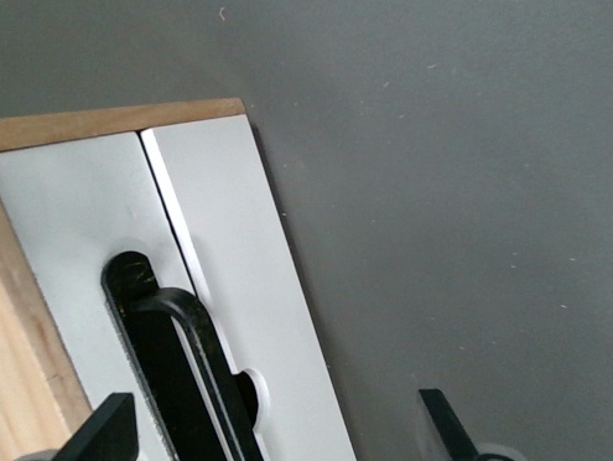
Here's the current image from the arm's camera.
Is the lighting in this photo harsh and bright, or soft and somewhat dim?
Soft and somewhat dim
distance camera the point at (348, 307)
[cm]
roughly 35.8 centimetres
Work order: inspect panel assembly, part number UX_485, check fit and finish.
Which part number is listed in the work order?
UX_485
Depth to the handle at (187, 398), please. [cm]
roughly 22.8 centimetres
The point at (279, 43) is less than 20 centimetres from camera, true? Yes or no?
no
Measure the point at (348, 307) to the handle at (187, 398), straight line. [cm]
roughly 15.9 centimetres
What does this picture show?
A wood-edged object with pale grey panels and a black handle sits on a dark grey surface, with dark gripper fingers at the bottom edge.
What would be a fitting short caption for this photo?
Wooden-edged box on grey surface
